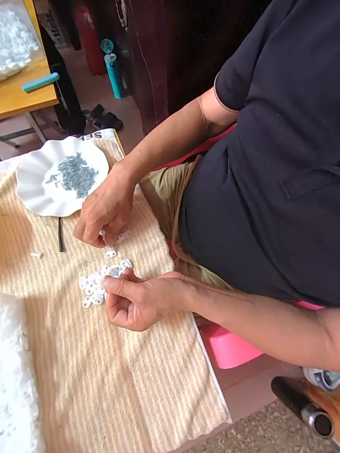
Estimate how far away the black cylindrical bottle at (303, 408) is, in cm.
60.2
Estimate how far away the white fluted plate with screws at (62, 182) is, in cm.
41.8
